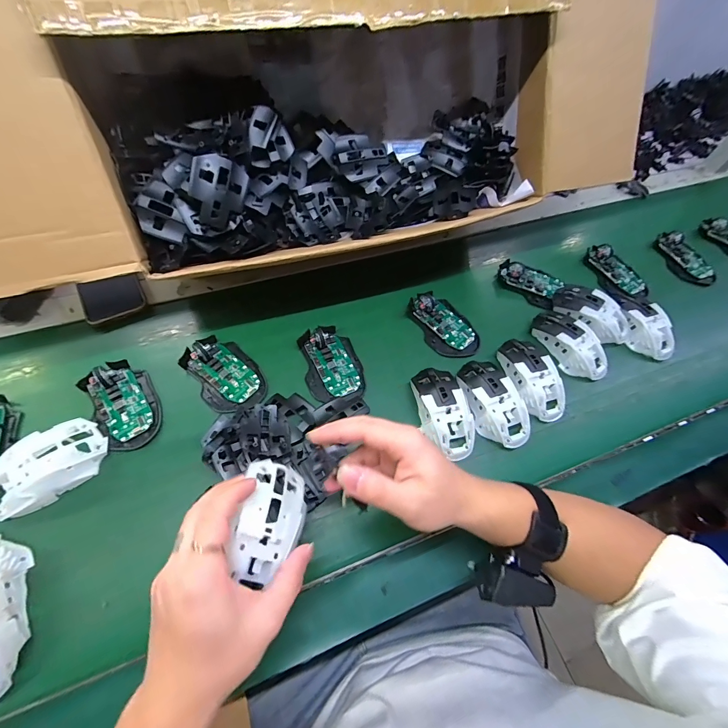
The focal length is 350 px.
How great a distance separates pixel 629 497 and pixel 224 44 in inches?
26.95

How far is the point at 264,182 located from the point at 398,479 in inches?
13.70

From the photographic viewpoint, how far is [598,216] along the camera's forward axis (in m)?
0.787

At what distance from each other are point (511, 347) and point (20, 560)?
580mm

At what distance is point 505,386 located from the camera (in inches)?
16.94

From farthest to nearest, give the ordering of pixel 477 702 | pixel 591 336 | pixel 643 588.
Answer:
pixel 591 336
pixel 477 702
pixel 643 588

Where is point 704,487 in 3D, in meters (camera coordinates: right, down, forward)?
(0.994, 0.360, 1.028)

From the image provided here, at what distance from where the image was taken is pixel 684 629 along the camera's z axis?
0.251 meters

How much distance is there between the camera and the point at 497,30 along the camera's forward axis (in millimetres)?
449

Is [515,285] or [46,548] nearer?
[46,548]

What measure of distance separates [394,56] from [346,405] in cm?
44.4

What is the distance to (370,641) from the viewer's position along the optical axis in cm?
45.4

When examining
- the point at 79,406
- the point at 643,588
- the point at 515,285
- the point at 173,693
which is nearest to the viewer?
the point at 173,693

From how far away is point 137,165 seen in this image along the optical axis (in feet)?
1.177

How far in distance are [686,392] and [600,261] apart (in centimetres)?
23.4

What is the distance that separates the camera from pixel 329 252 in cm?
41.3

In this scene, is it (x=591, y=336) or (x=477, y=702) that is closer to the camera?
(x=477, y=702)

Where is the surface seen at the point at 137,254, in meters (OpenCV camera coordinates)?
(-0.224, -0.108, 0.347)

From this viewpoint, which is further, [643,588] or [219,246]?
[219,246]

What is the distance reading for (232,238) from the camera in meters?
0.375

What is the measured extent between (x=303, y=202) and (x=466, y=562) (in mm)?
443

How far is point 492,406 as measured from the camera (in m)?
0.419

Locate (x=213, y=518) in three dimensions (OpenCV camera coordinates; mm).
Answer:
(-105, 109, 247)
